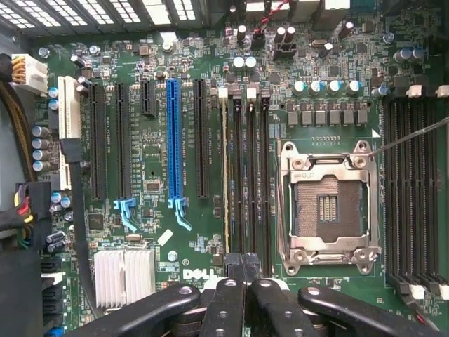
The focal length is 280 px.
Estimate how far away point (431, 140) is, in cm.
20.7
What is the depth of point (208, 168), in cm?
21.6
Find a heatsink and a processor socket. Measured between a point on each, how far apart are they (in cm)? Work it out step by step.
Heatsink: at (125, 276), depth ≈ 21.0 cm
Processor socket: at (329, 206), depth ≈ 21.3 cm
Gap in the image plane ≈ 16.6 cm
Depth gap = 21.3 − 21.0 = 0.3 cm
Straight-line distance = √(gap in the image plane² + depth gap²) = √(16.6² + 0.3²) = 16.6 cm
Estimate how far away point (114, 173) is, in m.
0.219
